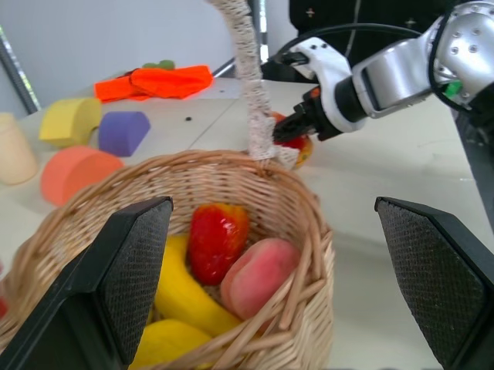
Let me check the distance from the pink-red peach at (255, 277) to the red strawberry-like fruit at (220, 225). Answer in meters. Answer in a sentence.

The vector from the pink-red peach at (255, 277) to the red strawberry-like fruit at (220, 225) has a length of 0.066 m.

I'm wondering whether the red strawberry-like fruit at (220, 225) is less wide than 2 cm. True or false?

False.

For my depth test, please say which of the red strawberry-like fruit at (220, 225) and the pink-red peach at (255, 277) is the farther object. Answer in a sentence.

Between the red strawberry-like fruit at (220, 225) and the pink-red peach at (255, 277), the one lying at greater depth is the red strawberry-like fruit.

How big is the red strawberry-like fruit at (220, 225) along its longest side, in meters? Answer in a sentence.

The physical length of the red strawberry-like fruit at (220, 225) comes to roughly 0.069 m.

